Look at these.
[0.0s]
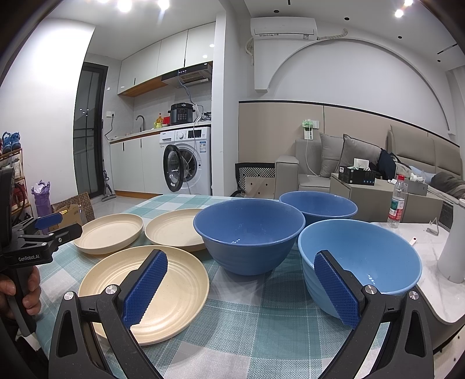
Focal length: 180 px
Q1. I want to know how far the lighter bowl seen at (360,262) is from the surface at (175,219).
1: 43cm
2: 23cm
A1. 1: 43cm

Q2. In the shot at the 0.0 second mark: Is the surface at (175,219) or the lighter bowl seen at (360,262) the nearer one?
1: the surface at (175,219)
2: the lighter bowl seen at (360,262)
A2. 2: the lighter bowl seen at (360,262)

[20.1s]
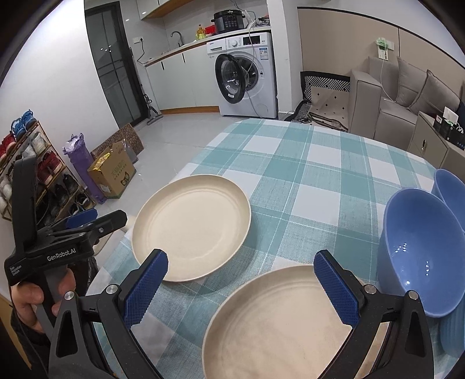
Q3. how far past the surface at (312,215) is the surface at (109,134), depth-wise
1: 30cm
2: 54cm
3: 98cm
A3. 3: 98cm

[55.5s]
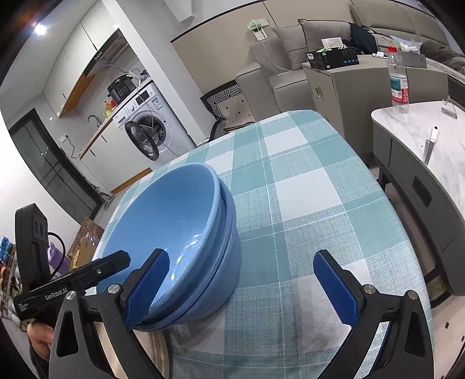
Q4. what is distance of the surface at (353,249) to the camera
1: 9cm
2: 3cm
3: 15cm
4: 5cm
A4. 3: 15cm

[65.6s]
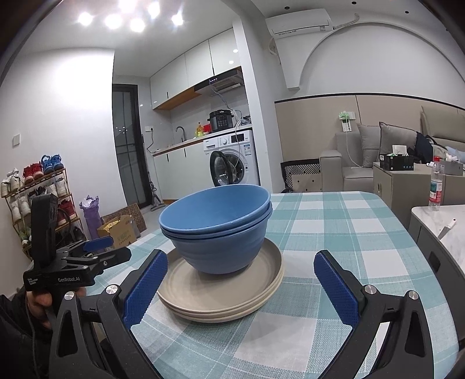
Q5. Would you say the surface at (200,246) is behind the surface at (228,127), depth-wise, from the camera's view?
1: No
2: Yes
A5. 1: No

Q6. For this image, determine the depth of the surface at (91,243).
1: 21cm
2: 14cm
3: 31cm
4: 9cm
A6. 1: 21cm

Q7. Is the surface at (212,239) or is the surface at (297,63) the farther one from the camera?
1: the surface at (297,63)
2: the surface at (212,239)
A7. 1: the surface at (297,63)

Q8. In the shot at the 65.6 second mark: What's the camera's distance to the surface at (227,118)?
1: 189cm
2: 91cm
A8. 1: 189cm

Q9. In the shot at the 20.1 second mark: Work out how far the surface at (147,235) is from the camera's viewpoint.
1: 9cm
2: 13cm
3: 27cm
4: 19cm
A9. 3: 27cm

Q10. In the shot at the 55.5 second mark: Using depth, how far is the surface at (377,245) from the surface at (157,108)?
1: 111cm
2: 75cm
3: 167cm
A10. 3: 167cm

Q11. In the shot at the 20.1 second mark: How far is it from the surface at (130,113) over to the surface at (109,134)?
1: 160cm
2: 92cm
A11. 2: 92cm

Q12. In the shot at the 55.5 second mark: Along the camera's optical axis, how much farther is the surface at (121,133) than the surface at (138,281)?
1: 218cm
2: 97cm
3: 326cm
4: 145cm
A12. 4: 145cm

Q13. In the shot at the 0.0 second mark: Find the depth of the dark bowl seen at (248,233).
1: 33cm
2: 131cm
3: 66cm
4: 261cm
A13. 1: 33cm

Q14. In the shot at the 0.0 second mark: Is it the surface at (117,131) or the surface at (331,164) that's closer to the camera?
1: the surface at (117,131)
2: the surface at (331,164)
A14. 2: the surface at (331,164)

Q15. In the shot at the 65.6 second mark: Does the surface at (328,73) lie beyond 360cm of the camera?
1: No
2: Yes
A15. 1: No

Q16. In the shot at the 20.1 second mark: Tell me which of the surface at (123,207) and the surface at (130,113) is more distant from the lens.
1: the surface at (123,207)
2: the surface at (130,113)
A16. 2: the surface at (130,113)

